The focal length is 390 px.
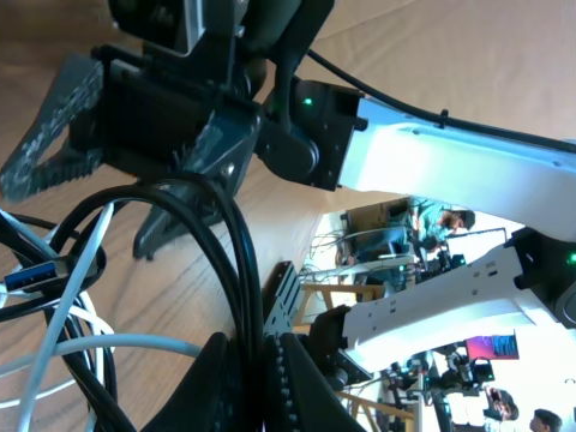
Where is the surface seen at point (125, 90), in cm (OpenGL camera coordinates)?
(-8.4, 6.5, -19.5)

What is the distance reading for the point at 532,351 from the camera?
3.20 m

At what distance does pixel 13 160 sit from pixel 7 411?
19.6 cm

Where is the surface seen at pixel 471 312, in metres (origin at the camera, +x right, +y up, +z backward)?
(0.158, -0.084, -0.352)

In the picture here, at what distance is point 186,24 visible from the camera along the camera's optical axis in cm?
16.6

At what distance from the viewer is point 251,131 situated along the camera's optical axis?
19.9cm

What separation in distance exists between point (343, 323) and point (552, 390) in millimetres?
3656

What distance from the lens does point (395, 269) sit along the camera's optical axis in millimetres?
2886

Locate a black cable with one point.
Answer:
(250,264)

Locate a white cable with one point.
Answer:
(70,288)

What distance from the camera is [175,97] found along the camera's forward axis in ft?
0.63

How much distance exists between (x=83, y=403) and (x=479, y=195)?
0.35 metres

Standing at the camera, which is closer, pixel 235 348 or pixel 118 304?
pixel 235 348

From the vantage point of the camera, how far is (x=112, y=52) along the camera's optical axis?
0.658ft

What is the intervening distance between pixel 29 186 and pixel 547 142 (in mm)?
329

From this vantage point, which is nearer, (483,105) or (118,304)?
(118,304)

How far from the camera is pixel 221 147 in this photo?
187 millimetres

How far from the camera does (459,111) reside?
868 millimetres

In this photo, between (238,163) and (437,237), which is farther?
(437,237)
